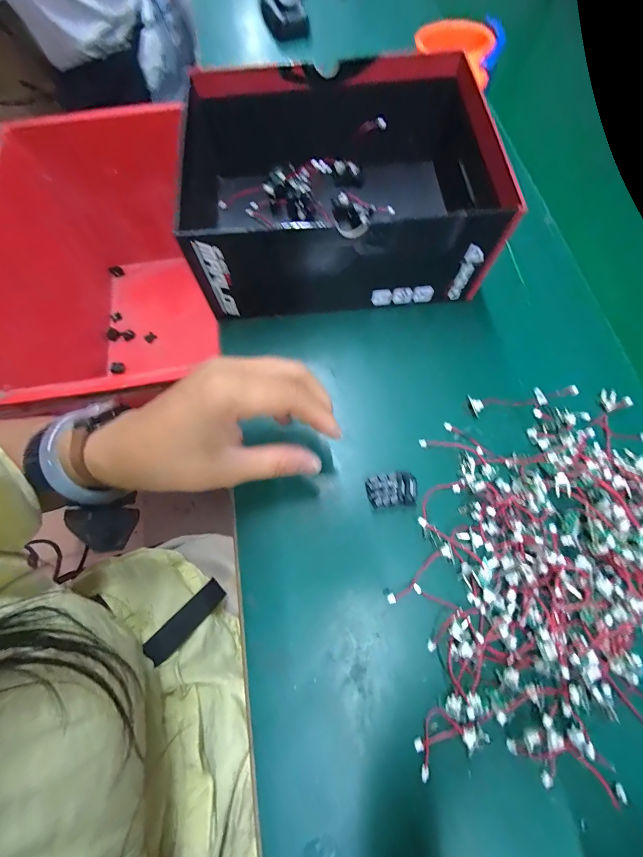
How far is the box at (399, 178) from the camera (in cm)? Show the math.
Endpoints: (177, 209), (525, 207)
Actual size ~ 31.2 cm
Size in the image = sqrt((525 - 177)**2 + (209 - 207)**2) = 348 px
Focal length ~ 330 px
Distance from the camera = focal length * actual size / size in the image = 330 * 31.2 / 348 = 29.6 cm
